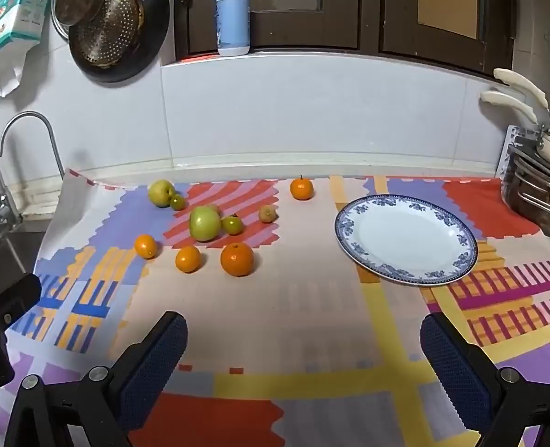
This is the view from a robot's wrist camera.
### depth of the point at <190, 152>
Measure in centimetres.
53 cm

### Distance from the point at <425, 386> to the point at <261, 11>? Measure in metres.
0.63 m

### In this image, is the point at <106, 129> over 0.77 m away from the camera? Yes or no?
No

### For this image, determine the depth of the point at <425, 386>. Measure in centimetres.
20 cm

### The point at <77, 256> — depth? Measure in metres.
0.38 m

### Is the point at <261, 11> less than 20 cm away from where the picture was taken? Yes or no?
No

